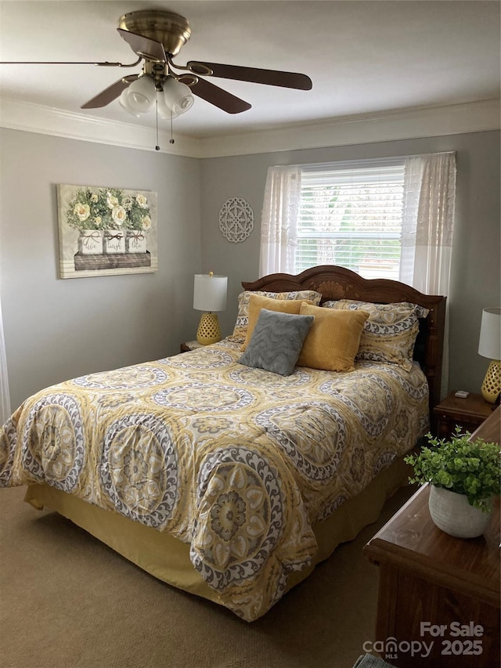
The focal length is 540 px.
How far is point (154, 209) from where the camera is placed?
464cm

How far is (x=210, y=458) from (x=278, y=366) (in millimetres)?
1270

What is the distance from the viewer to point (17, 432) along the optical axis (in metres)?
2.88

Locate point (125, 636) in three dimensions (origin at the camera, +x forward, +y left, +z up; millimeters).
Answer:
(2137, 498, -1206)

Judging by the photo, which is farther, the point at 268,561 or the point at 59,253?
the point at 59,253

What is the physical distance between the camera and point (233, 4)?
2.03 metres

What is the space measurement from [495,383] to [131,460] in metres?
2.27

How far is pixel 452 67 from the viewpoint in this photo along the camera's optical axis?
109 inches

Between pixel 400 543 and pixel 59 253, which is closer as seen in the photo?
pixel 400 543

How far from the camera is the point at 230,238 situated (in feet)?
16.2

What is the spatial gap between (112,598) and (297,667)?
34.3 inches

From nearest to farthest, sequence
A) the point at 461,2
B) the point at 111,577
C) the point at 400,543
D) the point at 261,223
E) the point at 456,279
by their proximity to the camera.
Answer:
the point at 400,543
the point at 461,2
the point at 111,577
the point at 456,279
the point at 261,223

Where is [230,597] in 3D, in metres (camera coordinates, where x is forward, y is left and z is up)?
(2.05, 0.08, -1.01)

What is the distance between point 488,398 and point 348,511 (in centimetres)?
129

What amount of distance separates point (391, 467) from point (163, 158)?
127 inches

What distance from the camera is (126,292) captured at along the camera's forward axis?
14.9 feet

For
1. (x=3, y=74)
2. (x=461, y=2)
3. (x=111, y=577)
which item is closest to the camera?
(x=461, y=2)

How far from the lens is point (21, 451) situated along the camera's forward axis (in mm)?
2803

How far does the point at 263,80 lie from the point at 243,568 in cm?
193

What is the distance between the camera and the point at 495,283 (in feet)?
11.8

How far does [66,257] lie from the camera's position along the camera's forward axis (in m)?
4.00

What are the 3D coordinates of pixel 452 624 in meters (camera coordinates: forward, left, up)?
(1.34, -0.51, -0.73)

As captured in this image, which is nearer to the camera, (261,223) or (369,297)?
(369,297)
